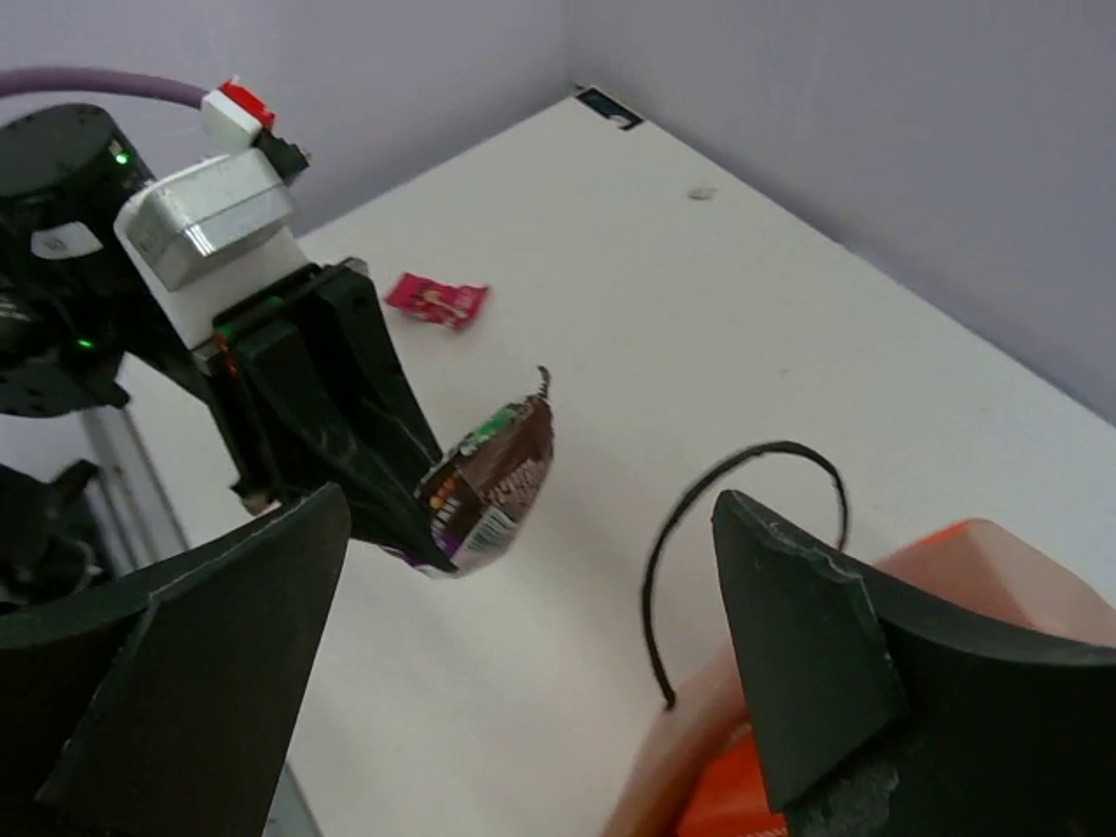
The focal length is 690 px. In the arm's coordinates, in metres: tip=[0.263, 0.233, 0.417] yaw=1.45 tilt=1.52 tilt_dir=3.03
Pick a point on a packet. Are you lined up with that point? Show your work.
Packet: at (478, 496)
Going straight down, the gripper lands at: (611, 789)
Error right in the picture ≈ -0.032 m
Error up in the picture ≈ 0.051 m
Picture right, in the arm's axes = (cos(yaw), sin(yaw)) = (cos(1.45), sin(1.45)) = (0.121, 0.993)
Picture up, in the arm's axes = (-sin(yaw), cos(yaw)) = (-0.993, 0.121)
Move = error right * picture right + error up * picture up = -0.032 * (0.121, 0.993) + 0.051 * (-0.993, 0.121) = (-0.055, -0.026) m
Goal = tip + move = (0.263, 0.233) + (-0.055, -0.026) = (0.208, 0.207) m
Distance to move = sqrt((-0.055)^2 + (-0.026)^2) = 0.061 m
Lined up (within 0.02 m)? 0.061 >= 0.02, so no
